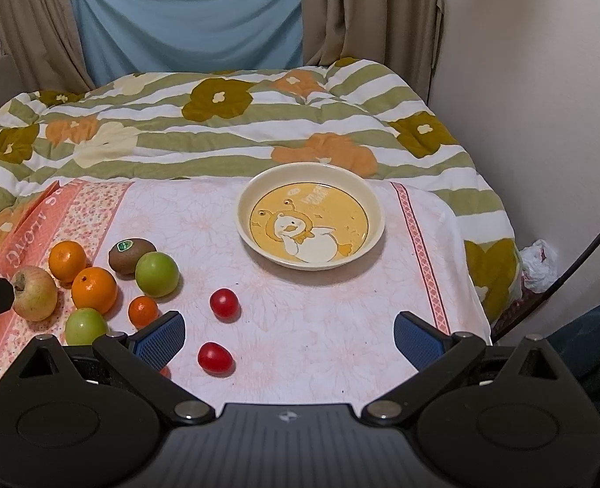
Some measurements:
Question: Guess how far the empty yellow duck plate near column 369, row 243 is from the lens.
Answer: 39.1 cm

Question: Are the camera and the wall near column 545, row 98 separated by more than 40 cm?
Answer: yes

Question: Estimate the distance from the camera to pixel column 242, row 67.
Answer: 146.5 cm

Question: How far is it from the wall near column 545, row 98 over to pixel column 472, row 187?
Answer: 40.7 cm

Question: Check whether the distance from the camera to pixel column 556, row 125 exceeds 40 cm.
Answer: yes

Question: Would pixel column 303, row 143 be farther from the viewpoint than pixel column 406, row 20?
Answer: no

Question: Pixel column 14, row 270 and pixel column 472, row 187: which is further from the camera?
Answer: pixel column 472, row 187

Question: Say the depth of pixel column 489, row 12.
Answer: 80.7 cm

